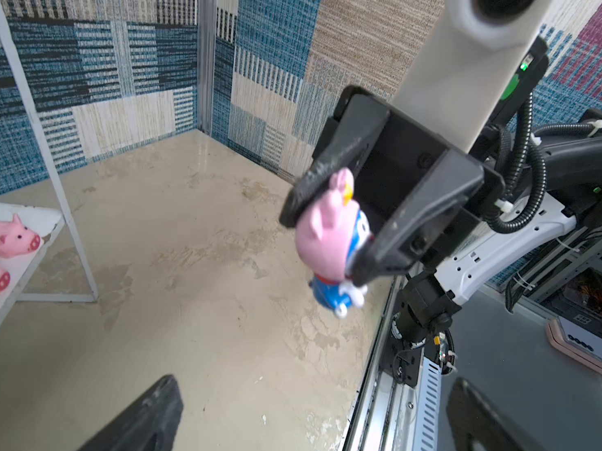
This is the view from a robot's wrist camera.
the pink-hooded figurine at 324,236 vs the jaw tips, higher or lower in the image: higher
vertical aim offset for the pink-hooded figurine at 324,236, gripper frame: up 4.6 centimeters
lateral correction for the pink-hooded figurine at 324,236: right 0.3 centimeters
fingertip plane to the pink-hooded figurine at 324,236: 2.0 centimeters
